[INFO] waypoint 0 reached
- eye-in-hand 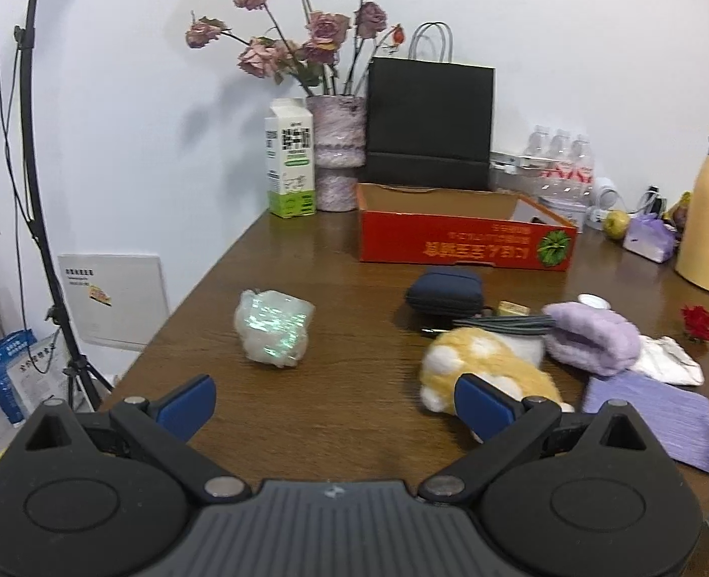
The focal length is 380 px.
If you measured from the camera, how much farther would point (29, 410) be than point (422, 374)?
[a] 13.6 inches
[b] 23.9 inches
[b] 23.9 inches
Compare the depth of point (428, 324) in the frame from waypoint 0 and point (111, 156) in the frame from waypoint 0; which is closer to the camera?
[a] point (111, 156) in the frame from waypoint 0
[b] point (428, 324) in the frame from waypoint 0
[b] point (428, 324) in the frame from waypoint 0
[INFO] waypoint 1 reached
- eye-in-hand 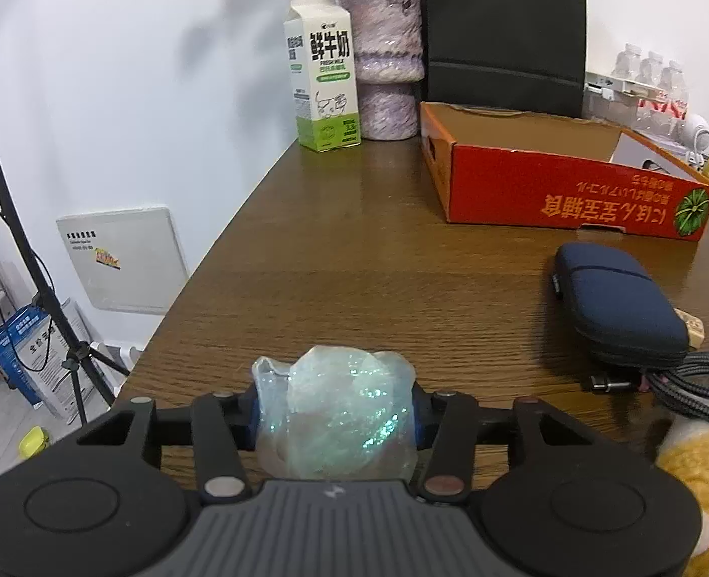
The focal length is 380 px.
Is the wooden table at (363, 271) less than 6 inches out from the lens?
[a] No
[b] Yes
[a] No
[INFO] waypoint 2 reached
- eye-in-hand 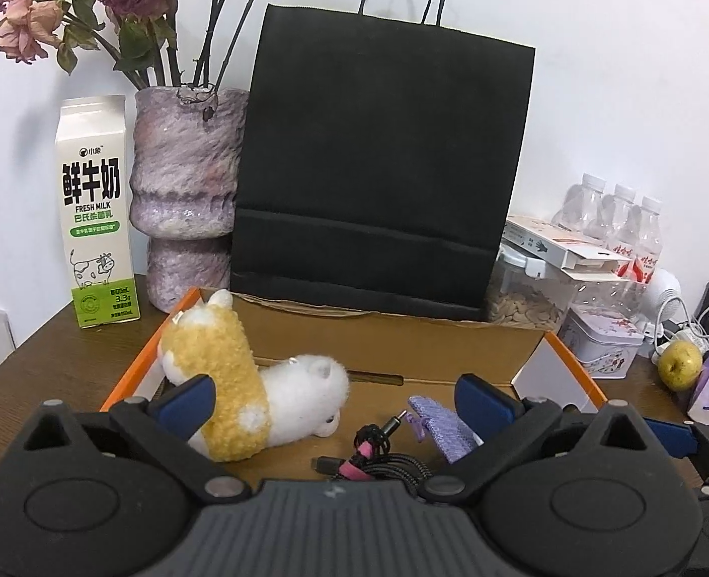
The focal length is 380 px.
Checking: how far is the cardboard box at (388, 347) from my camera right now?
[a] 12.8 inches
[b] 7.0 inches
[a] 12.8 inches
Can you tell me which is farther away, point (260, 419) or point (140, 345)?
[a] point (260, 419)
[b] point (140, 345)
[b] point (140, 345)
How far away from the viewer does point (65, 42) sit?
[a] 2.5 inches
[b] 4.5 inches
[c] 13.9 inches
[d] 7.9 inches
[d] 7.9 inches
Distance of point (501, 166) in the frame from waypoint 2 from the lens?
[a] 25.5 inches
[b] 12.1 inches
[b] 12.1 inches
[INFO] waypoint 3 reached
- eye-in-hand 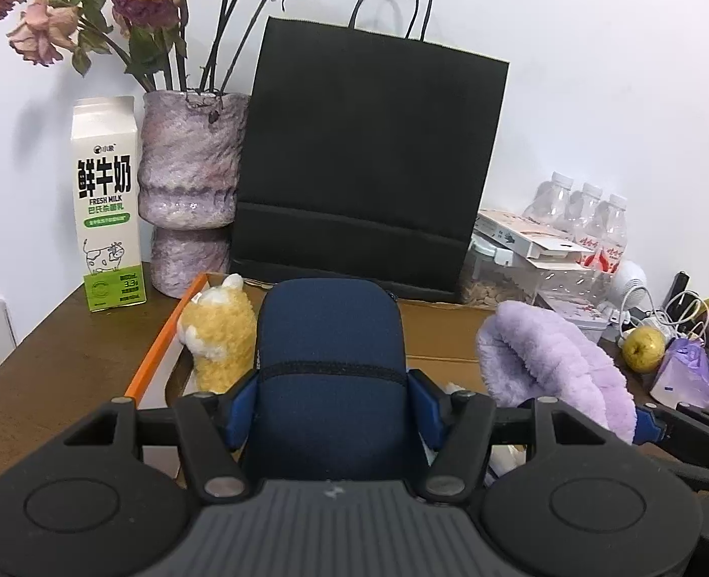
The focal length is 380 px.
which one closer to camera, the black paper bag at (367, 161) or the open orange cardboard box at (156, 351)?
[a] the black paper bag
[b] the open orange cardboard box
[b] the open orange cardboard box
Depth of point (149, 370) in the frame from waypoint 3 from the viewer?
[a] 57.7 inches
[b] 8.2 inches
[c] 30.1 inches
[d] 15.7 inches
[b] 8.2 inches
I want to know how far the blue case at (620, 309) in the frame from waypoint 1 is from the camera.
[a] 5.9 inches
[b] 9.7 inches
[a] 5.9 inches
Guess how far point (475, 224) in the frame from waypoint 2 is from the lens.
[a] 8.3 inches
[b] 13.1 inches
[b] 13.1 inches
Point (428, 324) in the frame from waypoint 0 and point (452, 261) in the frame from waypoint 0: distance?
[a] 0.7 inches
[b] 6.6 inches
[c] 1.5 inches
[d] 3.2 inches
[b] 6.6 inches
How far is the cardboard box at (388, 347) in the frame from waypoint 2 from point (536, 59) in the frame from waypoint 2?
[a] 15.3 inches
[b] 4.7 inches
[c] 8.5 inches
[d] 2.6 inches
[a] 15.3 inches
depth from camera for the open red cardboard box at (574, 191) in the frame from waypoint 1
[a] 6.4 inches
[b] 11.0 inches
[b] 11.0 inches
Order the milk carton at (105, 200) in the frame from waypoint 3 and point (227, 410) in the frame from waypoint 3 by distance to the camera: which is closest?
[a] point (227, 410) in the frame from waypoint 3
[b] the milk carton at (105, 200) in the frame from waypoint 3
[a] point (227, 410) in the frame from waypoint 3
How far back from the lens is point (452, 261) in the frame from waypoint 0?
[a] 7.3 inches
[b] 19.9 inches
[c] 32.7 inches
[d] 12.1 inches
[b] 19.9 inches
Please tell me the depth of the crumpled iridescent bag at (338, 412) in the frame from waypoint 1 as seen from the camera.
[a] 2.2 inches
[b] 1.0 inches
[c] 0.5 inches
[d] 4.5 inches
[d] 4.5 inches
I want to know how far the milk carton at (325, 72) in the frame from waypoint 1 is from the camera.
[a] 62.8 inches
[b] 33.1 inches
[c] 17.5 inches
[c] 17.5 inches
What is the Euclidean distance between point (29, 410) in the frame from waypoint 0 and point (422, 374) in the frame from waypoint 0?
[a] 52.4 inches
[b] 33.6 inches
[a] 52.4 inches
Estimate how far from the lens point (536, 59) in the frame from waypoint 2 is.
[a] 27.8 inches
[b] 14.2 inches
[b] 14.2 inches
